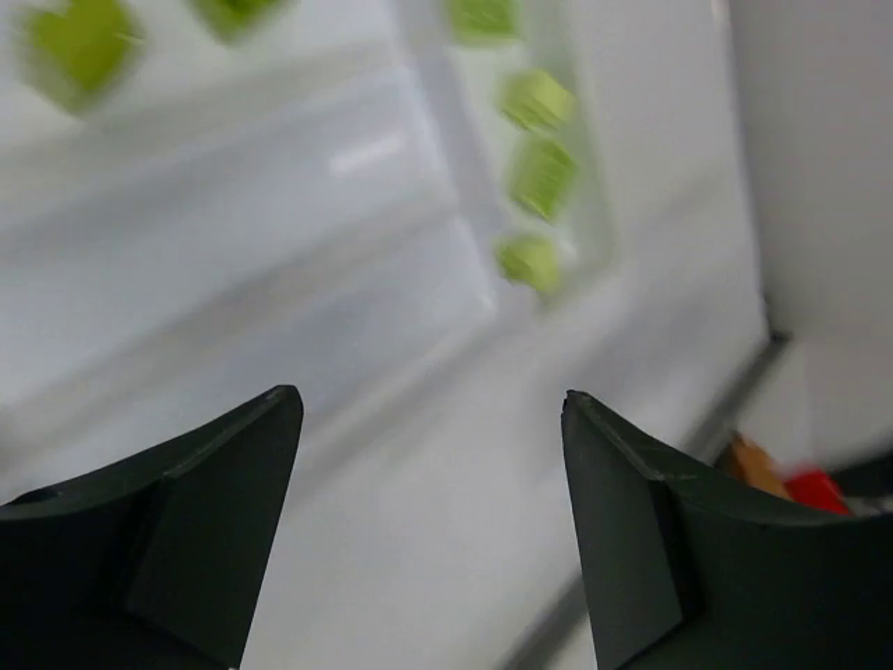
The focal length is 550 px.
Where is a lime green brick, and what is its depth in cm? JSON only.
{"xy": [537, 101], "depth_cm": 32.8}
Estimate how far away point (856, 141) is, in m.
0.544
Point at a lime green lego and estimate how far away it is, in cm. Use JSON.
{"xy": [547, 168], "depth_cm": 34.7}
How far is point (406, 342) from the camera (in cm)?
31.5
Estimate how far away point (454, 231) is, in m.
0.327
